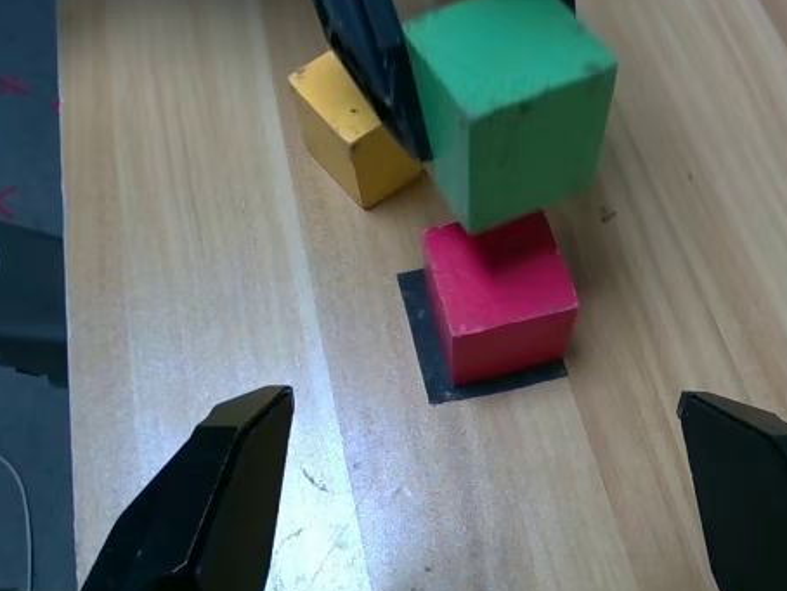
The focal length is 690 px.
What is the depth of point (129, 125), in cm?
29.6
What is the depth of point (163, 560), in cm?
7.9
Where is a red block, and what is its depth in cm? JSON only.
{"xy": [501, 293], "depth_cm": 21.2}
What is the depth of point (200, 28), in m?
0.319
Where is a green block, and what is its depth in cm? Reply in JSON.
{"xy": [513, 77], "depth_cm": 16.8}
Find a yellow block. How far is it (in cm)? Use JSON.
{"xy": [347, 137], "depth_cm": 24.0}
